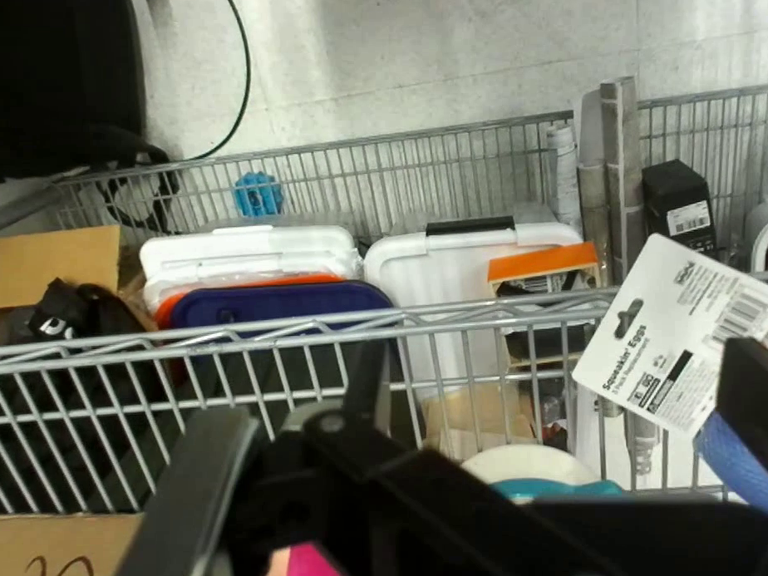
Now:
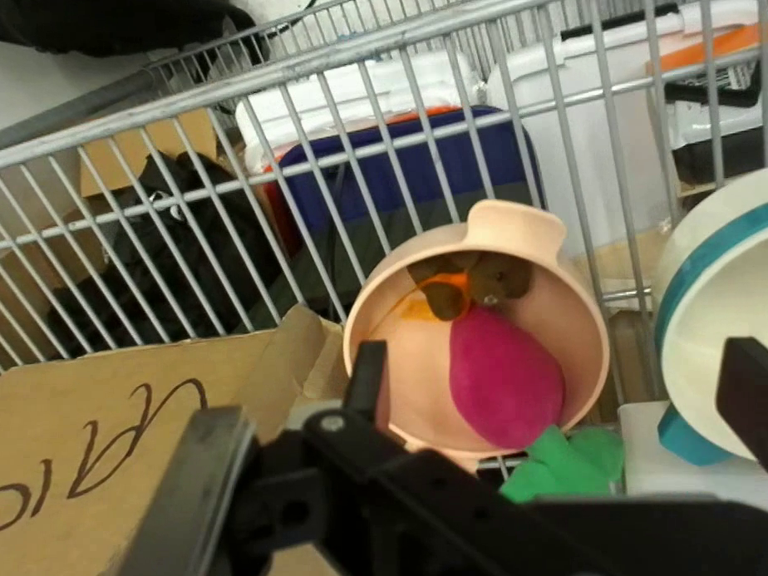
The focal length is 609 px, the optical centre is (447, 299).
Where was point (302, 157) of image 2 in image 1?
[198, 302]
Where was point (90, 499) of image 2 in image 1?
out of view
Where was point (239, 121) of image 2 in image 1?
[142, 256]
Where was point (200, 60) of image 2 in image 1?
[111, 183]
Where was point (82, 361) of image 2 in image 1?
out of view
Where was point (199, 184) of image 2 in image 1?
[97, 312]
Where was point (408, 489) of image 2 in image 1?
on the gripper
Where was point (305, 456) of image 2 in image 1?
on the gripper
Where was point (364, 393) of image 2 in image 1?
on the gripper
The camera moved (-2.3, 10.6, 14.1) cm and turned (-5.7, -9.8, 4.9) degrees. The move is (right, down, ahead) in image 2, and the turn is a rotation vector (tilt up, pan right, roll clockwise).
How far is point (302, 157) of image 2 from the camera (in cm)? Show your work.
In image 1: (198, 302)
Lens distortion: small
Without the rotation = (198, 302) rotated by (5.7, 9.8, -4.9) degrees = (311, 259)
Shift in y = 259 - 157 = 102 px
Pixels from centre = 259 - 299 = -40 px
Depth = (focal length × move down - pixels from centre × move ahead) / shift = (609 × 10.6 - (-40) × 14.1) / 102 = (6455.4 - (-564)) / 102 = 7019.4 / 102 = 68.8 cm
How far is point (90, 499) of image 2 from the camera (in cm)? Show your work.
In image 1: out of view, so can't triangulate
Depth by eye ≈ 26.3 cm
